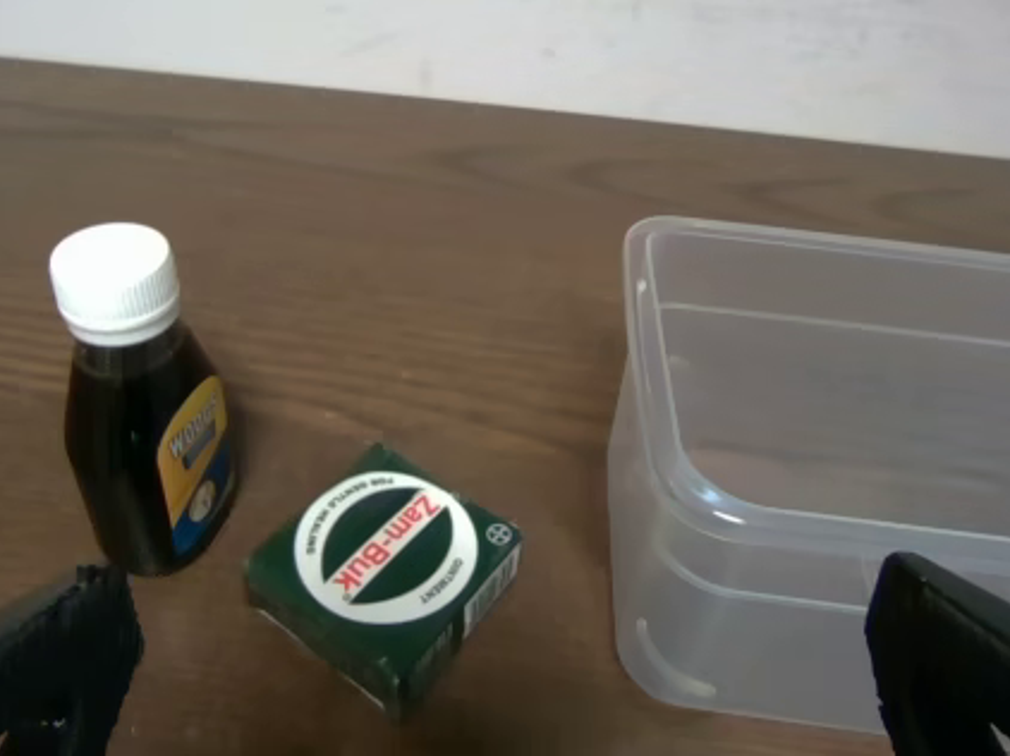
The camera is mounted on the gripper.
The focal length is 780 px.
What gripper opening do I need for the bottle (meters)?
0.043
If you stretched a string from the white cap at (108,264) straight to the green Zam-Buk box at (379,575), how long would it be (meters)?
0.116
the depth at the bottle (meters)?
0.220
From the camera's point of view, which is nearer: the container at (965,407) or the white cap?
white cap
Please tell me the depth of the green Zam-Buk box as seen from the camera. (Unit: meters)
0.231
